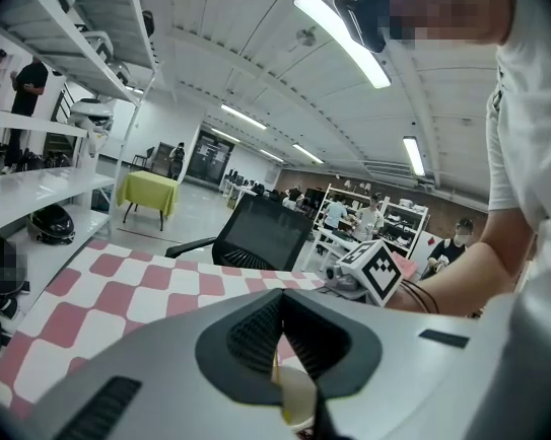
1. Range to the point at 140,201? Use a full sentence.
The range from the camera to the point at 140,201 is 159.0 cm.
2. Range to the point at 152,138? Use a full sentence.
The range from the camera to the point at 152,138 is 346.1 cm.
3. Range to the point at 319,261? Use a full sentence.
The range from the camera to the point at 319,261 is 314.2 cm.
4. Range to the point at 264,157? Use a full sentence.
The range from the camera to the point at 264,157 is 487.6 cm.
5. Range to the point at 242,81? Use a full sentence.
The range from the camera to the point at 242,81 is 237.5 cm.
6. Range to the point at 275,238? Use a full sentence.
The range from the camera to the point at 275,238 is 88.8 cm.
